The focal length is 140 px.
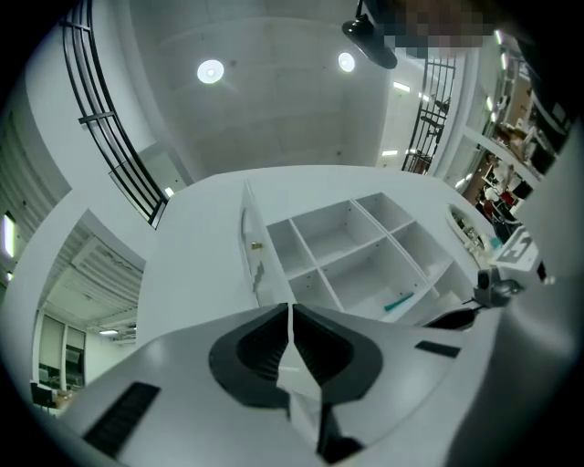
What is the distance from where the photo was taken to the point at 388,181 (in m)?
1.363

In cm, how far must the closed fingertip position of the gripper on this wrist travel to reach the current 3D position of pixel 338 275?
69.8

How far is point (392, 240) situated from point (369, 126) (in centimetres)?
541.0

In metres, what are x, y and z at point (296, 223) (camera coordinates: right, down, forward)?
(0.024, -0.068, 0.771)

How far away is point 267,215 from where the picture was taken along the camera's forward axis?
114.5cm

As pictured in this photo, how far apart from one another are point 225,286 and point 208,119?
4.755 meters

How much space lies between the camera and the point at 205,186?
1741 millimetres

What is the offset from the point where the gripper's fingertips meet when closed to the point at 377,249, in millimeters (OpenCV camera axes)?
(461, 26, 574)

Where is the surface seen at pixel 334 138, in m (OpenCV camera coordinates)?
(1.548, -3.527, 4.278)

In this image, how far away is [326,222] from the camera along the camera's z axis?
2.863 feet

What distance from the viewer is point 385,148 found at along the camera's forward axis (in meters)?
4.113

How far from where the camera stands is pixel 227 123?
328.1 centimetres

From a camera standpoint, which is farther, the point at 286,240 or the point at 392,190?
the point at 392,190

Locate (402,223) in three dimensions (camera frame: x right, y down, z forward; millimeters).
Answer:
(721, -73, 752)

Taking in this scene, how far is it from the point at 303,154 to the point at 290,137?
79.1cm

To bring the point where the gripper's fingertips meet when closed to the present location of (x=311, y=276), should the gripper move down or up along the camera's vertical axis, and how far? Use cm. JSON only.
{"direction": "down", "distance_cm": 12.9}

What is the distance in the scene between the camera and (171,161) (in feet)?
8.178

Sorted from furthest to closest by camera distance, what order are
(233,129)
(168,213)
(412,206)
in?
1. (233,129)
2. (168,213)
3. (412,206)

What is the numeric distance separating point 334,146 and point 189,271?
5.637 meters

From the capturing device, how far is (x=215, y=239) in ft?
3.409

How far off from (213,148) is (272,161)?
81.24 inches

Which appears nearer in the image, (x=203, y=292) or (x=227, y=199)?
(x=203, y=292)

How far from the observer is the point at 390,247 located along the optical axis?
60.5cm

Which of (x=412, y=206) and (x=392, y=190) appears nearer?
(x=412, y=206)

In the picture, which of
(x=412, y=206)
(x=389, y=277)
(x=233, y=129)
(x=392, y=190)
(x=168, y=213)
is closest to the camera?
(x=389, y=277)

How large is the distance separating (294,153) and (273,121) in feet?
4.324

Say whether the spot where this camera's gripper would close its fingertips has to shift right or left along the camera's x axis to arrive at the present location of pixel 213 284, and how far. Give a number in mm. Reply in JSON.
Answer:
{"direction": "left", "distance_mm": 518}
